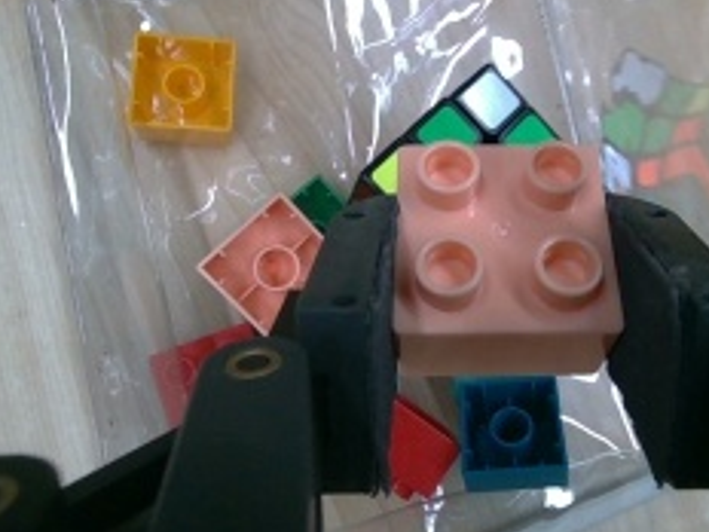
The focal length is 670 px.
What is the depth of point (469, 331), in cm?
8.4
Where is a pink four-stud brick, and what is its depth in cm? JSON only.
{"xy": [502, 255], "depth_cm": 9.2}
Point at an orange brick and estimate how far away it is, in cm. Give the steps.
Pixel: (181, 84)
Endpoints: (133, 83), (234, 90)
Apparent size = sqrt((234 - 133)^2 + (90 - 83)^2) = 101 px
Actual size: about 3.2 cm
Depth = focal length * actual size / apparent size = 670 * 3.2 / 101 = 21.2 cm
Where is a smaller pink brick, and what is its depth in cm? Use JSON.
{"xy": [261, 267], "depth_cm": 19.3}
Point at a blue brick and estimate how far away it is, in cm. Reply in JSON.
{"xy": [508, 432], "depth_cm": 21.2}
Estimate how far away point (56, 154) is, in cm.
22.2
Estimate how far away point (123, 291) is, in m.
0.221
